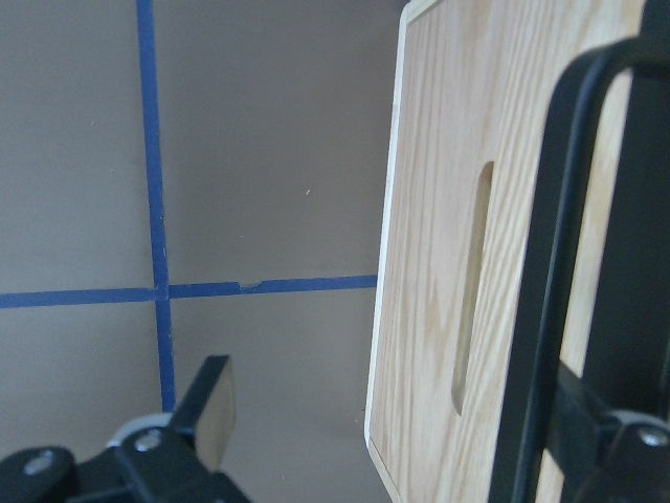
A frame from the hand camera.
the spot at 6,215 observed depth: 31.9 centimetres
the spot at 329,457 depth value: 40.3 centimetres
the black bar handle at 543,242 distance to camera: 12.3 centimetres
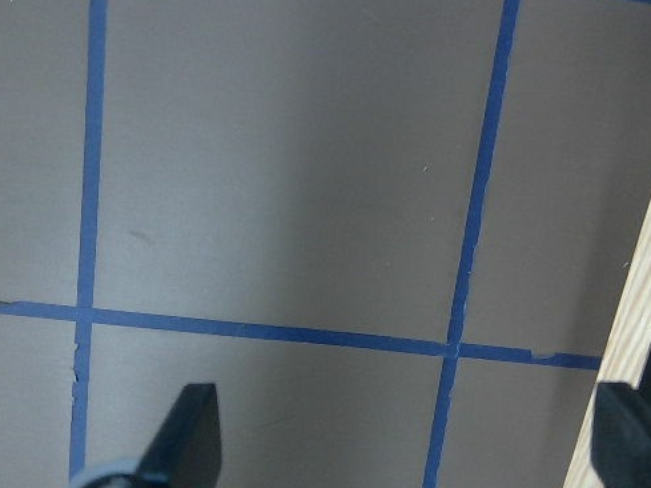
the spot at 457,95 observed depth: 38.0 centimetres
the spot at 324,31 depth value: 37.3 centimetres
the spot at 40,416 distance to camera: 42.1 centimetres
